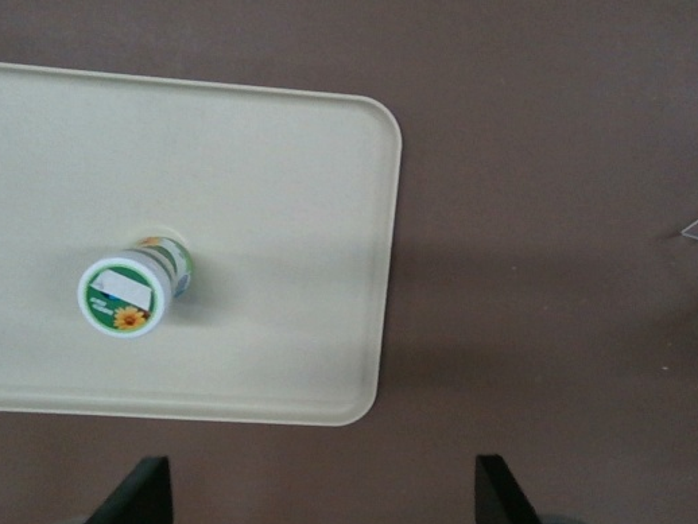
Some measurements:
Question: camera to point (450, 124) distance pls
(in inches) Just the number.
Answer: 15.8

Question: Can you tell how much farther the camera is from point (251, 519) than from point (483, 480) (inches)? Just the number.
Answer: 13.5

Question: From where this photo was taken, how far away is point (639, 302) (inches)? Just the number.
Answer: 17.4

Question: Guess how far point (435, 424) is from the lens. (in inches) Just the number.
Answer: 18.1

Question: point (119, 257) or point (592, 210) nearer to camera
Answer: point (119, 257)

